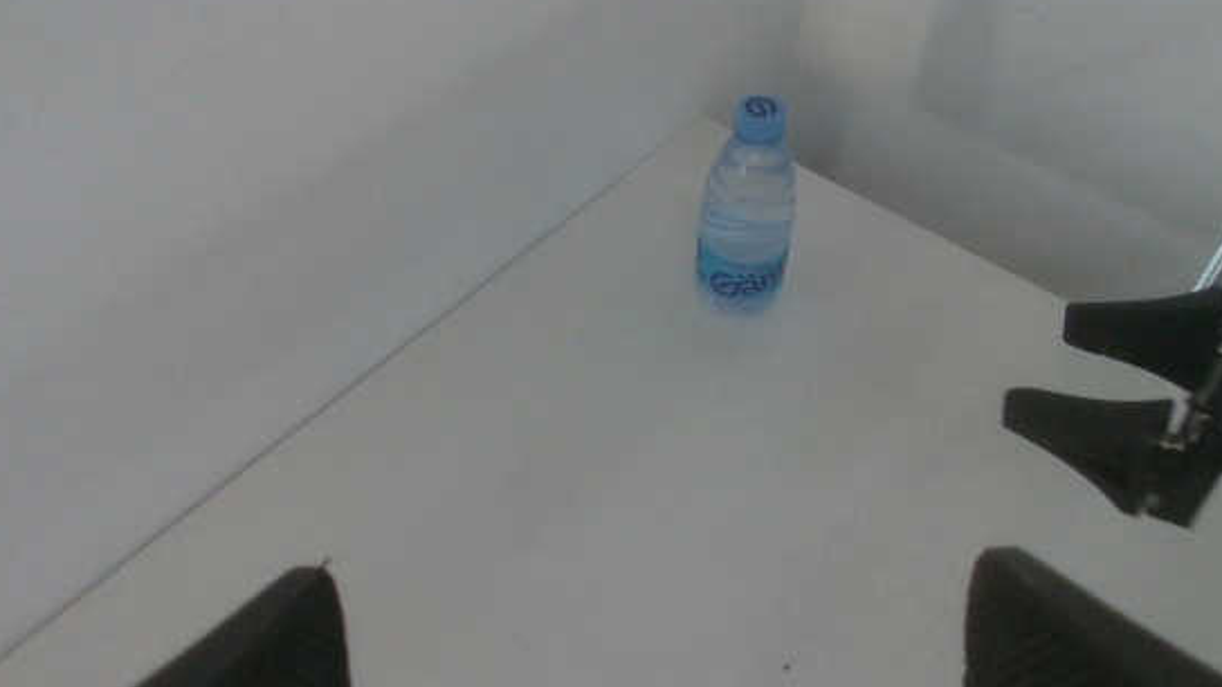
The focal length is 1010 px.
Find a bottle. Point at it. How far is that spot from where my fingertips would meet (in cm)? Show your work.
Where the fingertips would meet: pixel (662, 622), depth ≈ 11.9 cm
Bottle: pixel (746, 207), depth ≈ 65.8 cm
Forward = object depth - fingertip depth = 65.8 - 11.9 = 53.9 cm
Right of the fingertips ≈ 7.2 cm
Down from the fingertips ≈ -13.9 cm
Distance = sqrt(forward^2 + right^2 + down^2) = sqrt(53.9^2 + 7.2^2 + (-13.9)^2) = 56.1 cm
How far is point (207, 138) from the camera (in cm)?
51.0
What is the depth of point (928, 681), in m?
0.570
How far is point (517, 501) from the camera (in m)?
0.646
